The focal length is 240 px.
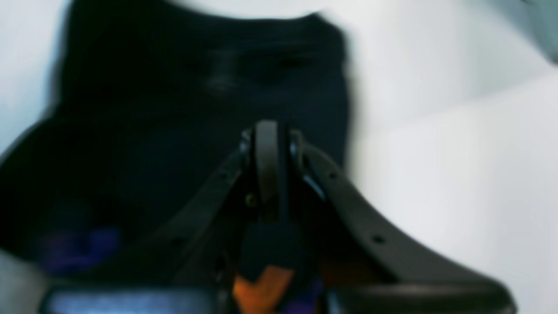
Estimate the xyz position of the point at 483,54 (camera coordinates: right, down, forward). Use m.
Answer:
(0.222, -0.112, 0.257)

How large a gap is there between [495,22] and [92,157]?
1.417ft

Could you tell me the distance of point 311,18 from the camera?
25.2 centimetres

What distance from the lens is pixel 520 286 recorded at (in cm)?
19.3

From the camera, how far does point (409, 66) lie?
0.24m

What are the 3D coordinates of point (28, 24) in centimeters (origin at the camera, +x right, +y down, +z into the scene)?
(-24.2, -12.8, 22.4)

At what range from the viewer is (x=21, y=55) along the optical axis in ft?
0.71

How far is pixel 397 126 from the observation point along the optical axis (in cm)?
22.5

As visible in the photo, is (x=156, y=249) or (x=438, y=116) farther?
(x=438, y=116)

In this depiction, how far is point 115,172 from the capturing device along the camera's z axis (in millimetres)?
178

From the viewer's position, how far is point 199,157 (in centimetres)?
18.7

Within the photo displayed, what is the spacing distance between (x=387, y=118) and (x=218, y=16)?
0.20 meters

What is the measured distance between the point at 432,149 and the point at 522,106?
0.387 feet

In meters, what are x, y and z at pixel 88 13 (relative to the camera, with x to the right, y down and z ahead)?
(-0.183, -0.138, 0.226)

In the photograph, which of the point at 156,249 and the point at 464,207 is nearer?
the point at 156,249

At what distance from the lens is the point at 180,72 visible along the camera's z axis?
0.695ft

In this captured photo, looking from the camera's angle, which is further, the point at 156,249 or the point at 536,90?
the point at 536,90

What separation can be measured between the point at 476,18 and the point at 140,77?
365mm

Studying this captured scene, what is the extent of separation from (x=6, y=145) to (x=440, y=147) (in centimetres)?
37.4

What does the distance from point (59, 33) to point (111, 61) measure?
6.5cm

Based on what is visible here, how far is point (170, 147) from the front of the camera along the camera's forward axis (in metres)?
0.19
